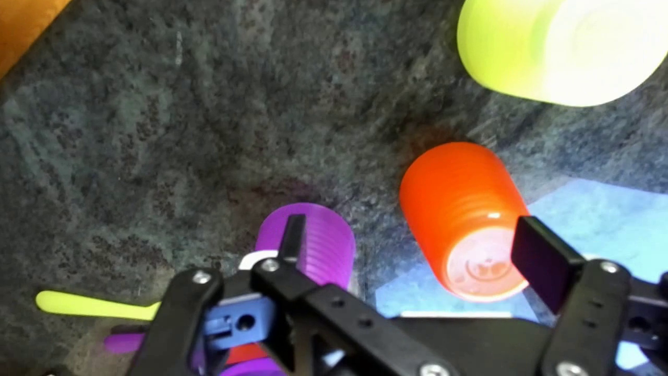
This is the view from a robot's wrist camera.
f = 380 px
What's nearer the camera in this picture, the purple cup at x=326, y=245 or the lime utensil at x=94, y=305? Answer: The purple cup
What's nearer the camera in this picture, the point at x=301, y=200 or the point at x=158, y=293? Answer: The point at x=301, y=200
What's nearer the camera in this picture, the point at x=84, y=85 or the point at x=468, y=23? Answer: The point at x=468, y=23
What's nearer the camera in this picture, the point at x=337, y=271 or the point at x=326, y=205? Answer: The point at x=337, y=271
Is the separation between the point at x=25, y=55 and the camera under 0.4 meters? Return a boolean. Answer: True
